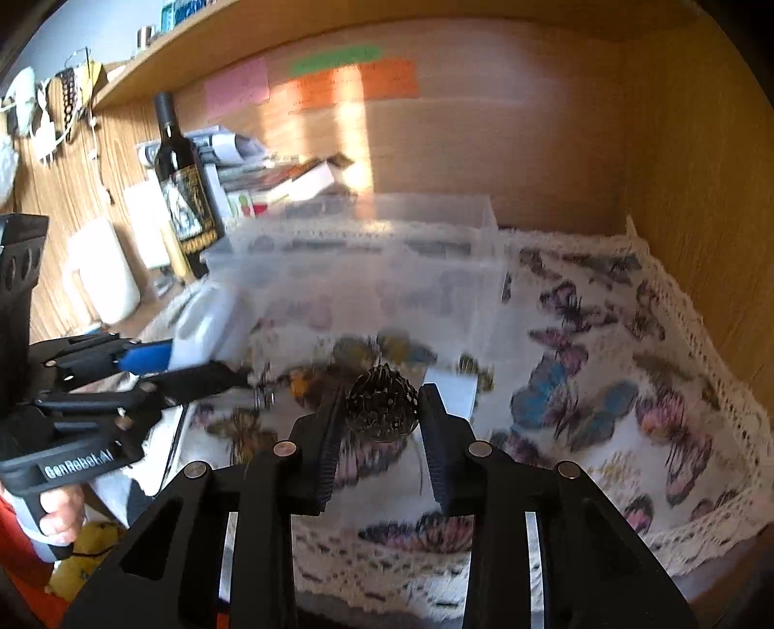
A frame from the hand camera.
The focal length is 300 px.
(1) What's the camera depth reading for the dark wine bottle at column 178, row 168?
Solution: 11 inches
